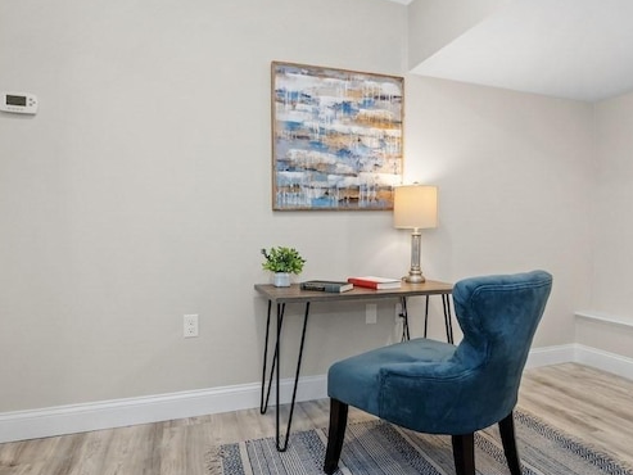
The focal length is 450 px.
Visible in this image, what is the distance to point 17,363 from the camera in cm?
224

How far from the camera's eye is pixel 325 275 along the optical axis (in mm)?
2731

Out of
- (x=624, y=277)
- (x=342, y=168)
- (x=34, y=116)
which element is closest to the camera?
(x=34, y=116)

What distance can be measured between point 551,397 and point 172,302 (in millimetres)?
2275

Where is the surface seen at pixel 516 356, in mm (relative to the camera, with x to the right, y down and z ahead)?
(703, 414, 1564)

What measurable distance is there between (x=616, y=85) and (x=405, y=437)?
2728 millimetres

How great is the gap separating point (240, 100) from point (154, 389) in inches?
64.1

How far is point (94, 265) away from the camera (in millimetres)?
2330

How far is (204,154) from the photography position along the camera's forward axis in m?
2.47

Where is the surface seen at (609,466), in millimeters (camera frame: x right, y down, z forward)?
(1235, 963, 1888)

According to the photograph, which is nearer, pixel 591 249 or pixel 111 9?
pixel 111 9

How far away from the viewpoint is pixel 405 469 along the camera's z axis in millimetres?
1915

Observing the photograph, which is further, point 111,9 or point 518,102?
point 518,102

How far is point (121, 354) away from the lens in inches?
94.2

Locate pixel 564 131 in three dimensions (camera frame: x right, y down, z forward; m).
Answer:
(1.91, -0.82, 3.32)

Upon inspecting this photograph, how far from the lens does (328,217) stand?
2724 mm

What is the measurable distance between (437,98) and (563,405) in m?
2.03

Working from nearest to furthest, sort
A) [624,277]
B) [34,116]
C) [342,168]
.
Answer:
1. [34,116]
2. [342,168]
3. [624,277]

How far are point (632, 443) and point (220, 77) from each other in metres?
2.77

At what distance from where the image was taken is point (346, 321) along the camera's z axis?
2.79m

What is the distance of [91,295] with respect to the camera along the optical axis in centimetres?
233

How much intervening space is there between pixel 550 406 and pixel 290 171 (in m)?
2.00
